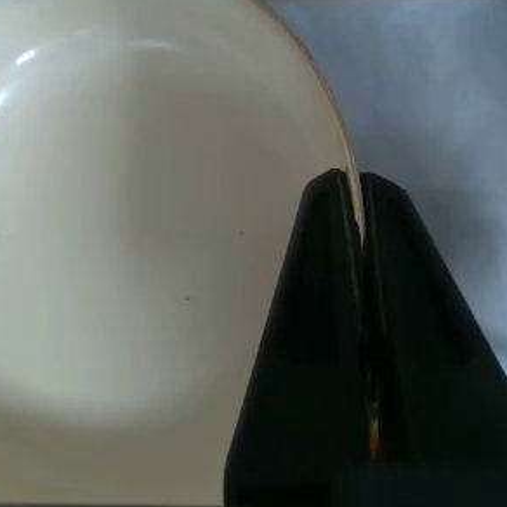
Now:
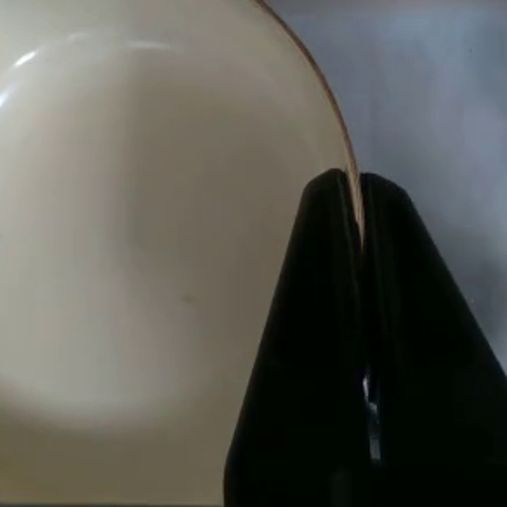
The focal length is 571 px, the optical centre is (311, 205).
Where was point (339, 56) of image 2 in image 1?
[346, 40]
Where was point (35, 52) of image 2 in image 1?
moved
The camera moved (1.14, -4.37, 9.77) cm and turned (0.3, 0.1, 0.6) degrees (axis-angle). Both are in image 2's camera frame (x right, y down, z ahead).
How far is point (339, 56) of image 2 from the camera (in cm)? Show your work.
Same point in image 1: (346, 40)
Lens distortion: small
Without the rotation = (346, 40) rotated by (-0.3, -0.1, -0.6) degrees = (343, 43)
Disparity in y = 43 - 56 = -13 px
Pixels from centre = 43 - 205 = -162 px
Depth = (focal length × move down - pixels from centre × move ahead) / disparity = (571 × (-4.37) - (-162) × 9.77) / (-13) = (-2495.27 - (-1582.74)) / (-13) = -912.53 / (-13) = 70.2 cm
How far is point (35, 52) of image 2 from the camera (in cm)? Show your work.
Same point in image 1: it moved, so can't triangulate
Estimated depth ≈ 15.9 cm
